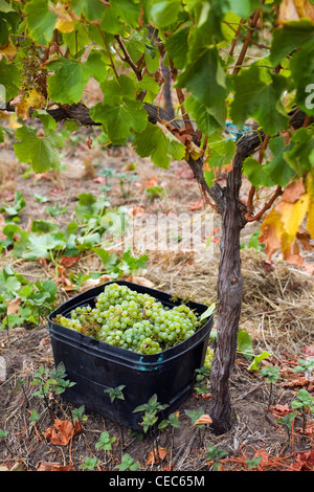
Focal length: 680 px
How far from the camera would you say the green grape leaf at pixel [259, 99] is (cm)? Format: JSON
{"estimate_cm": 152.5}

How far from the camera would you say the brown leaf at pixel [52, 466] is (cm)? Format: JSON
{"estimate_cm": 197.8}

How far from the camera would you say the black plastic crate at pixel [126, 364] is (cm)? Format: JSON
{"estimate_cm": 196.9}

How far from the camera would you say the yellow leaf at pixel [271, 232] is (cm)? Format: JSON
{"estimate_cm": 160.6}

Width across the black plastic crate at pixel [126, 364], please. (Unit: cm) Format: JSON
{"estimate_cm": 42.4}

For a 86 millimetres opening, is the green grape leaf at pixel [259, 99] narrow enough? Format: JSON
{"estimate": false}

